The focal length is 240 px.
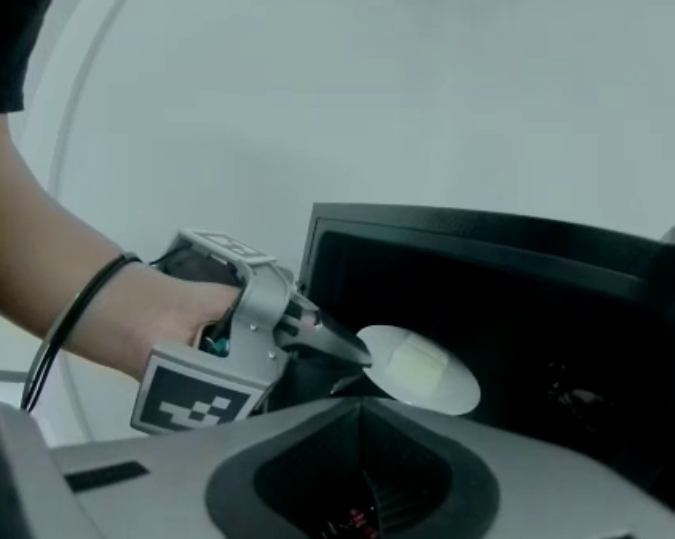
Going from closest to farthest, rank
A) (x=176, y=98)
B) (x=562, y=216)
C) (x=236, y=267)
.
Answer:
(x=236, y=267) < (x=562, y=216) < (x=176, y=98)

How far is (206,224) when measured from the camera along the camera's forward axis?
22.34 inches

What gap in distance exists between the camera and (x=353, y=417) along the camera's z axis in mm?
92

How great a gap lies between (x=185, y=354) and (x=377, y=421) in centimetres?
8.3

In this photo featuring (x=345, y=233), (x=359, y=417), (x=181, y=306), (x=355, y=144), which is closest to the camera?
(x=359, y=417)

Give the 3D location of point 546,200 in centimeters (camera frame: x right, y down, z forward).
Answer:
(46.3, -16.6, 41.7)

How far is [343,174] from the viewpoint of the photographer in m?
0.683

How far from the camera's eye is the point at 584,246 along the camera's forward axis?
8.1cm

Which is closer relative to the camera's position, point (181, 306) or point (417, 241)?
point (181, 306)

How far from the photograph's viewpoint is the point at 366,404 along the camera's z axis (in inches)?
3.71

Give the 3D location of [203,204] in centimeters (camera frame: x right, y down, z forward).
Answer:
(-32.9, -15.9, 55.7)

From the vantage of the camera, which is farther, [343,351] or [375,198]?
[375,198]

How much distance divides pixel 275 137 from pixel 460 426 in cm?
69.5

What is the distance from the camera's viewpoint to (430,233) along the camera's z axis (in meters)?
0.161

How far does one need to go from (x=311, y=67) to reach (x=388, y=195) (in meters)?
0.449

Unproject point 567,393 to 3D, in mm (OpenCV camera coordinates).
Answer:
(163, 88, 114)

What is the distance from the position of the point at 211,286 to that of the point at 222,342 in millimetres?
36

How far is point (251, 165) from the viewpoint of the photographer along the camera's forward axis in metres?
0.587

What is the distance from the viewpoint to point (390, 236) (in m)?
0.195

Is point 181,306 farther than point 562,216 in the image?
No

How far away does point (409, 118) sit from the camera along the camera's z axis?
726 mm

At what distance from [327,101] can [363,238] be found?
0.608m

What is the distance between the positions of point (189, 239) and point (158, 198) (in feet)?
1.597
